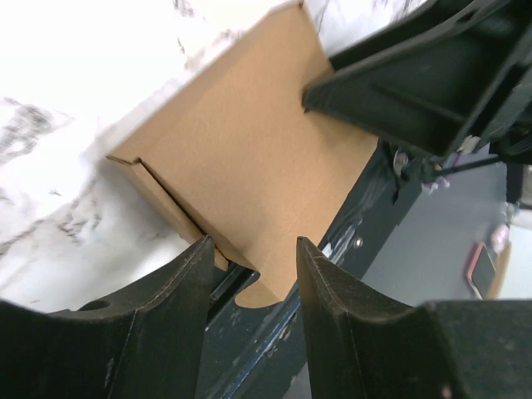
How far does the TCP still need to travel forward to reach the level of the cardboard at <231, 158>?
3.5 cm

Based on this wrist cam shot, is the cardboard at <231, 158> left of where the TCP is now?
yes

